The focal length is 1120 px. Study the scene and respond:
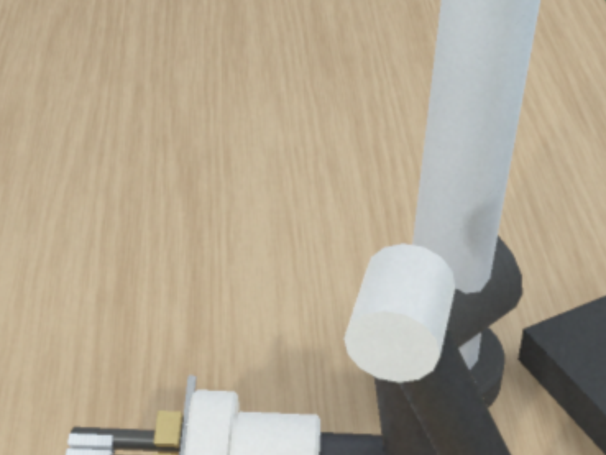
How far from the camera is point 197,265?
1.11 metres

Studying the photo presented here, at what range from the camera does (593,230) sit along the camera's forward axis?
1153mm

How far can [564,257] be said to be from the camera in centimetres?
112.0

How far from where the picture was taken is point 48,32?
146.6 cm

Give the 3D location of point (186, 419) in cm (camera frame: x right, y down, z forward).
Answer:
(-8.4, 14.0, 82.2)

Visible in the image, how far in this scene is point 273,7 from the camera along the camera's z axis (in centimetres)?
152.5

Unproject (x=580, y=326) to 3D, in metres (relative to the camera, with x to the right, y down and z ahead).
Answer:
(0.248, 0.088, 0.984)

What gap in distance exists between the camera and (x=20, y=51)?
4.681ft

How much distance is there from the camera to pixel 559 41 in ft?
4.79

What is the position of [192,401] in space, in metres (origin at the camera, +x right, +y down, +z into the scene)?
(-0.079, 0.125, 0.810)

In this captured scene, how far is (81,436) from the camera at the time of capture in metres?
0.81

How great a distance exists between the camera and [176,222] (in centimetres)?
116.2
